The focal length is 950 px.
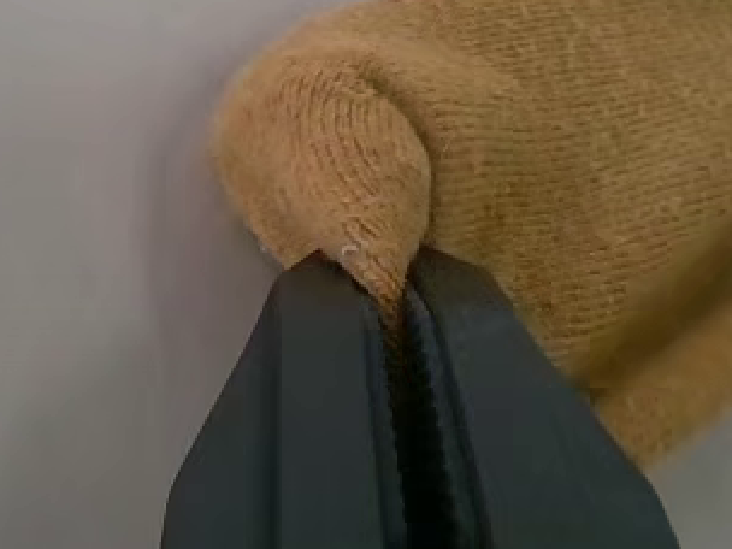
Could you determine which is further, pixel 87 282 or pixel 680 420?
pixel 680 420

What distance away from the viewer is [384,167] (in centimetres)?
9.7

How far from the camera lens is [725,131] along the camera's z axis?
13.8 centimetres

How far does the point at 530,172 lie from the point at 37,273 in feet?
0.195

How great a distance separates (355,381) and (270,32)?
0.231 feet

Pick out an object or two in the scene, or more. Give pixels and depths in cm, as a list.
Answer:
- sock [646,172]: 12.8 cm

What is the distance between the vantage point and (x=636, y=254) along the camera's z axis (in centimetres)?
12.3

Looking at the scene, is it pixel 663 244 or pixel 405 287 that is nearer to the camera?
pixel 405 287

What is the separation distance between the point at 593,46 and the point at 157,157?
2.55 inches

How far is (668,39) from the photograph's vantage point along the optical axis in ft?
0.472

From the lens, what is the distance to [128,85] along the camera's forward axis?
11.3 centimetres

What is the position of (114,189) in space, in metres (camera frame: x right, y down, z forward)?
(-0.029, -0.010, 0.106)

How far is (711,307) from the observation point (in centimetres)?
13.4

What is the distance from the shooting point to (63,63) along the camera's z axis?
11.1 cm

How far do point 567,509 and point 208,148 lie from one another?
6.5 centimetres

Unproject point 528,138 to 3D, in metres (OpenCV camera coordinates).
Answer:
(0.020, -0.017, 0.119)

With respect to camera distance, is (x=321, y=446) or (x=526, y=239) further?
(x=526, y=239)

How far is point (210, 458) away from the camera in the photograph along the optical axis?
6.6cm
